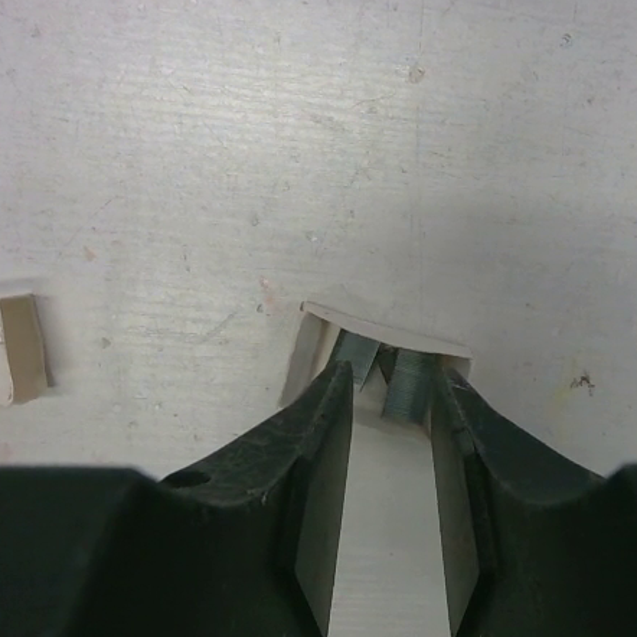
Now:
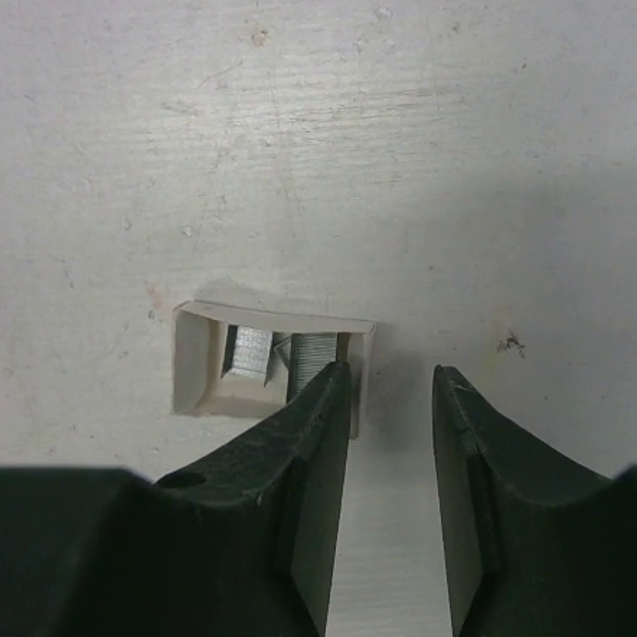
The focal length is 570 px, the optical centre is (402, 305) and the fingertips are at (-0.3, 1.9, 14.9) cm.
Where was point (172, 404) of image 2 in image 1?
[279, 395]
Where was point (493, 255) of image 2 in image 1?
[583, 302]
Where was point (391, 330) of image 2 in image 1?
[482, 357]
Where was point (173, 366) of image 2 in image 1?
[289, 360]
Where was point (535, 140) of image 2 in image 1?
out of view
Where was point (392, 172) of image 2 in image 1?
[510, 215]
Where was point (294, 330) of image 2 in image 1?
[399, 344]
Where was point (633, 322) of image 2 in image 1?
out of view
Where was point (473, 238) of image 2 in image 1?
[569, 285]
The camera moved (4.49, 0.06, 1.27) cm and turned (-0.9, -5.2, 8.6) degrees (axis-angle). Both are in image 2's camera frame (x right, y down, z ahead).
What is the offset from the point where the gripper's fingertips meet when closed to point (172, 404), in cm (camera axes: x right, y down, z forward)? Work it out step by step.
In image 1: (279, 395)
Lens distortion: small
With the camera's turn undone = (279, 395) rotated by (0.9, 5.2, -8.6) degrees = (346, 398)
Shift in x = 346 - 172 = 174 px
Pixels from centre = 346 - 402 = -56 px
Depth = (focal length * move right - pixels from centre * move ahead) / shift = (570 * 4.49 - (-56) * 1.27) / 174 = (2559.3 - (-71.12)) / 174 = 2630.42 / 174 = 15.1 cm
Right of the camera = (x - centre x) * depth / focal length = (172 - 402) * 15.1 / 570 = -6.1 cm
Down from the camera = (y - centre y) * depth / focal length = (404 - 305) * 15.1 / 570 = 2.6 cm
From the fingertips = (right, down, depth) - fingertips = (-6.1, 2.6, 15.1) - (-0.3, 1.9, 14.9) = (-5.8, 0.7, 0.2) cm
Between the fingers? no
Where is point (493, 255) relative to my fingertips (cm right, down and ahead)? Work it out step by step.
In image 1: (583, 302)
Lens distortion: small
With the camera's turn undone = (583, 302) rotated by (0.9, 5.2, -8.6) degrees = (638, 261)
Shift in x = 638 - 493 = 145 px
Pixels from centre = 638 - 402 = 236 px
Depth = (focal length * move right - pixels from centre * move ahead) / shift = (570 * 4.49 - 236 * 1.27) / 145 = (2559.3 - 299.72) / 145 = 2259.58 / 145 = 15.6 cm
Right of the camera = (x - centre x) * depth / focal length = (493 - 402) * 15.6 / 570 = 2.5 cm
Down from the camera = (y - centre y) * depth / focal length = (255 - 305) * 15.6 / 570 = -1.4 cm
From the fingertips = (right, down, depth) - fingertips = (2.5, -1.4, 15.6) - (-0.3, 1.9, 14.9) = (2.8, -3.3, 0.7) cm
Between the fingers? no
